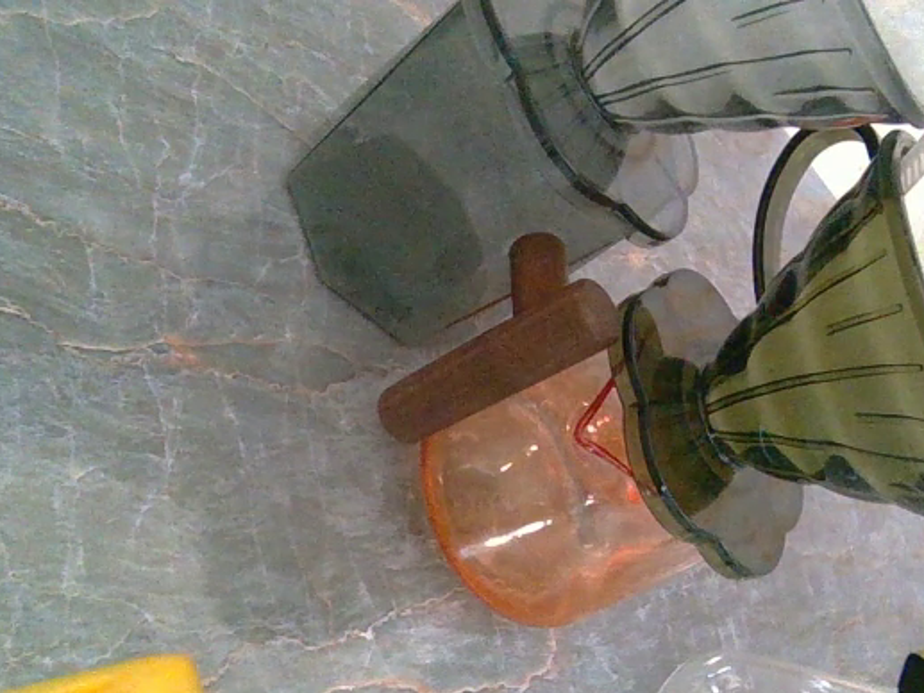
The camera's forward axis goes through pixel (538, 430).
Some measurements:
Q: In cm, what is the displacement from the camera's optical center to the grey server? Use the axes x right, y down, z forward.
A: (-3.3, -6.7, 20.2)
Q: The wooden handle's position minus the fingertip position, in camera axes x right, y down, z forward, units of cm: what is it?
A: (-1.3, -5.5, 10.0)
